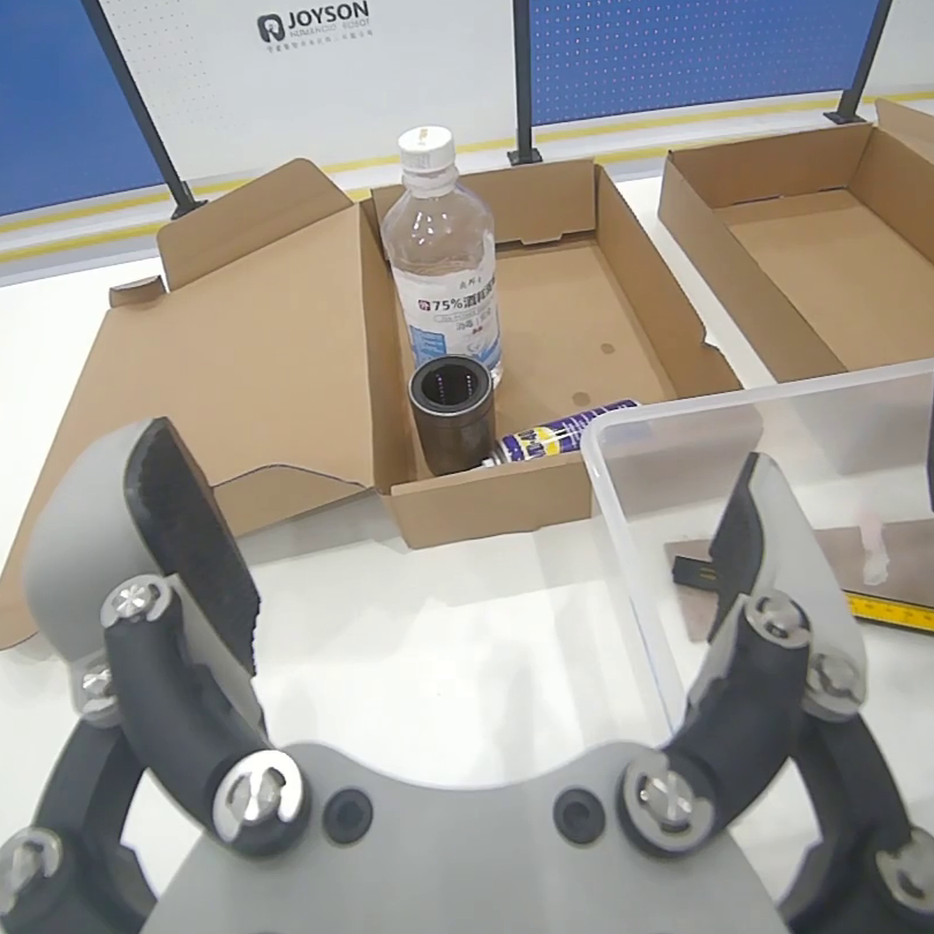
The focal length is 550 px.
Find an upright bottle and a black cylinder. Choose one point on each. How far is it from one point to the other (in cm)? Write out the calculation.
Upright bottle: at (439, 277), depth ≈ 32.2 cm
Black cylinder: at (449, 419), depth ≈ 31.9 cm
Difference across the image ≈ 8.3 cm
Depth difference = 32.2 - 31.9 = 0.3 cm
Distance = sqrt(difference across the image^2 + depth difference^2) = sqrt(8.3^2 + 0.3^2) = 8.3 cm
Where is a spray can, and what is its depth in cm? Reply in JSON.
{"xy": [562, 438], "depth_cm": 33.0}
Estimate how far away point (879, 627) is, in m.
0.288
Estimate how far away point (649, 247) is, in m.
0.410
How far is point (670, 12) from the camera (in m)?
2.031
